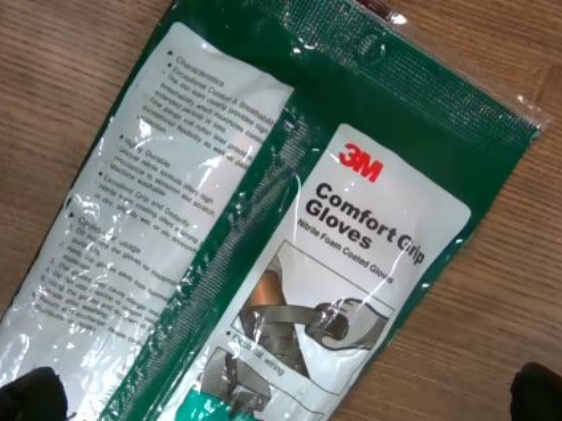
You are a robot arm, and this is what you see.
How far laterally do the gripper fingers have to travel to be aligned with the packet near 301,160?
0.5 centimetres to the right
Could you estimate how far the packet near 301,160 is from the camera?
~15.4 centimetres
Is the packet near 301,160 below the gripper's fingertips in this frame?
no
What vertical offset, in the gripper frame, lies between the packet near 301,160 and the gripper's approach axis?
3.0 centimetres up
